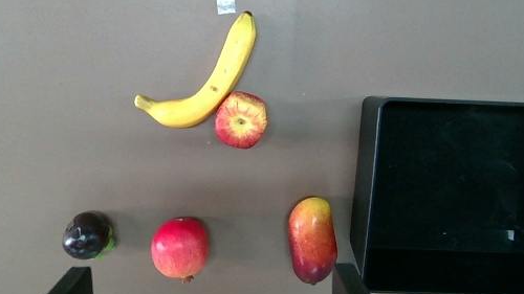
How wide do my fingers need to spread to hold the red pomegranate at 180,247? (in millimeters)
77 millimeters.
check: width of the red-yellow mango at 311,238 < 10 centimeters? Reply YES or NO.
YES.
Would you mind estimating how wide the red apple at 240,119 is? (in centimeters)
6.4 centimeters.
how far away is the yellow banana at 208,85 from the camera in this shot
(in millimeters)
520 millimeters.
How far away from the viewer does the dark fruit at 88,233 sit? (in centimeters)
54.3 centimeters.
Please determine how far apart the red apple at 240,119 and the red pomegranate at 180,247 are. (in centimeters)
18.5 centimeters.
